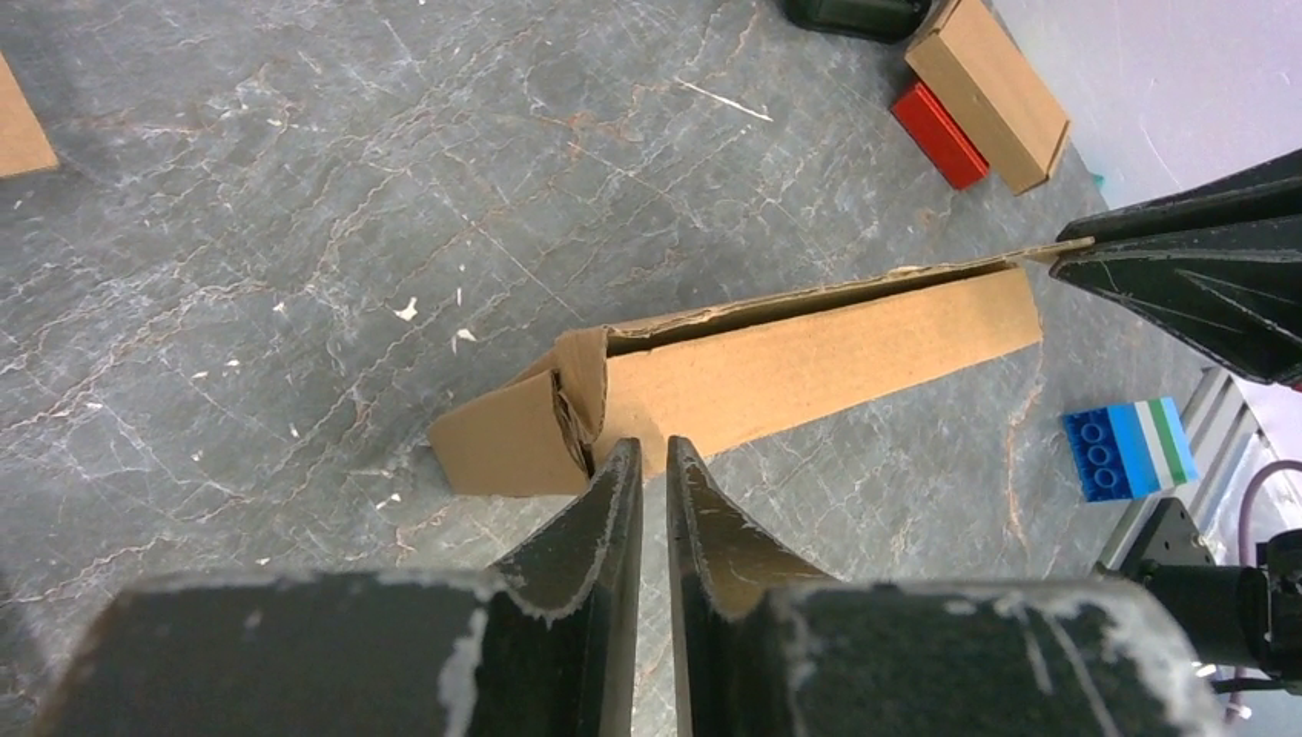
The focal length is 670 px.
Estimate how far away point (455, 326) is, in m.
0.28
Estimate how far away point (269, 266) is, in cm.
25.1
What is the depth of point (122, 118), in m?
0.24
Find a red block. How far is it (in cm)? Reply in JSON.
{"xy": [925, 118], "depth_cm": 46.0}
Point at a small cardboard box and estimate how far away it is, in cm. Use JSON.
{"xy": [720, 375], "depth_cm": 17.0}
